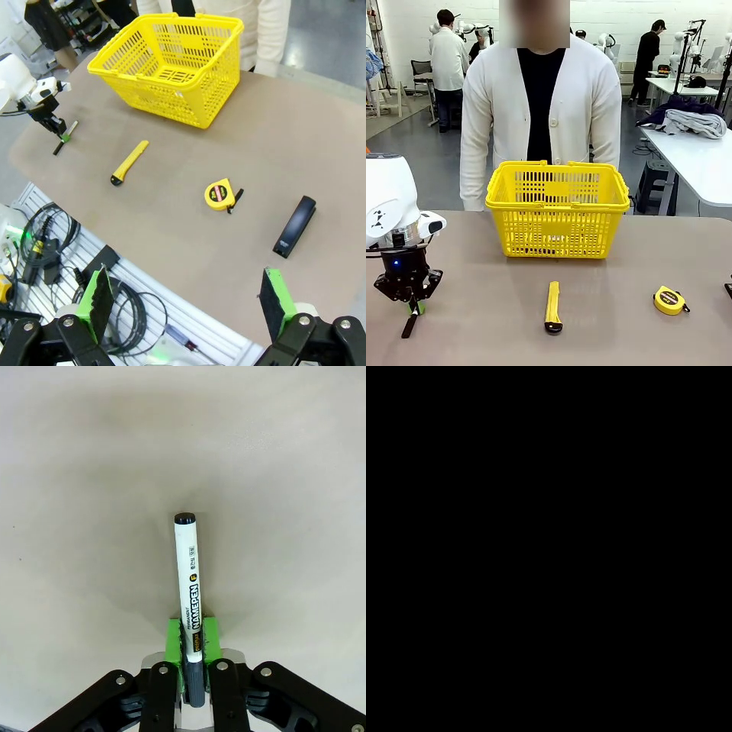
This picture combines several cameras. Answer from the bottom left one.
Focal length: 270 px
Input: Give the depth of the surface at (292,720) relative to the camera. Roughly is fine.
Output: approximately 3in
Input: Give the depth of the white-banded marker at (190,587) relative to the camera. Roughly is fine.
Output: approximately 5in
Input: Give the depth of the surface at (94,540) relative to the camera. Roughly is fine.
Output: approximately 5in
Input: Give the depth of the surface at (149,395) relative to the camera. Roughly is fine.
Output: approximately 4in
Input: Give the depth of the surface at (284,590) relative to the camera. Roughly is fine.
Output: approximately 6in
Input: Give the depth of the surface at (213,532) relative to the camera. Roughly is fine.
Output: approximately 5in
